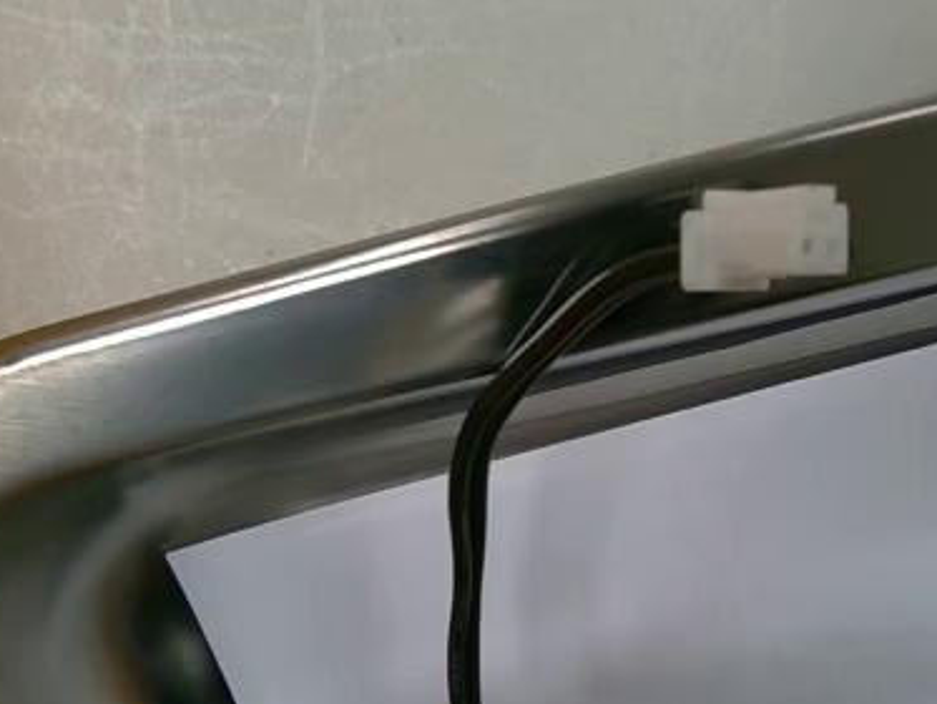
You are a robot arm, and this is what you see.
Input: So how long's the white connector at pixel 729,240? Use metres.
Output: 0.012 m, roughly.
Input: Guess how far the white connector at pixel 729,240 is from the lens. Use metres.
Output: 0.072 m, roughly.
